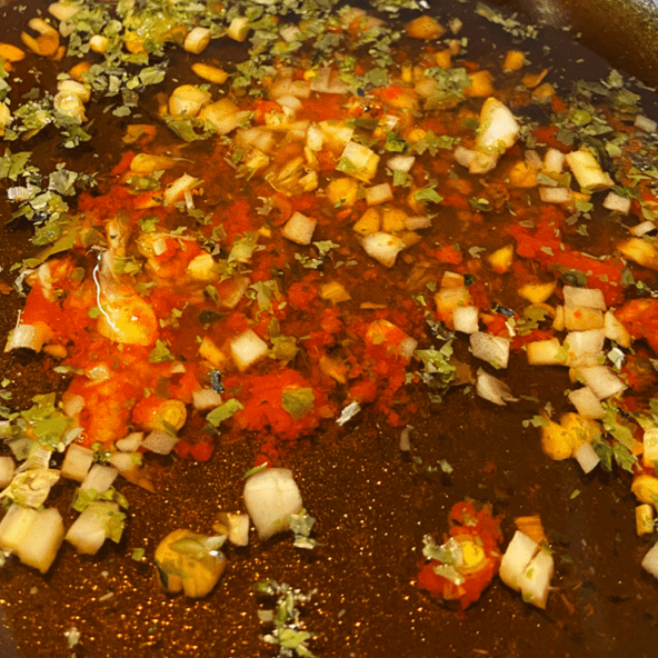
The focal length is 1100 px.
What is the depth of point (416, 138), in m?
0.254
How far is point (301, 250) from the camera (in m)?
0.236
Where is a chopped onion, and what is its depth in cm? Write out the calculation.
Pixel: (271, 499)
Edges: (265, 540), (273, 467)
Size in the image = sqrt((273 - 265)^2 + (540 - 467)^2) = 73 px
True size: about 1.4 cm
Depth = focal length * true size / size in the image = 1100 * 1.4 / 73 = 21.1 cm
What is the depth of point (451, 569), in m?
0.200
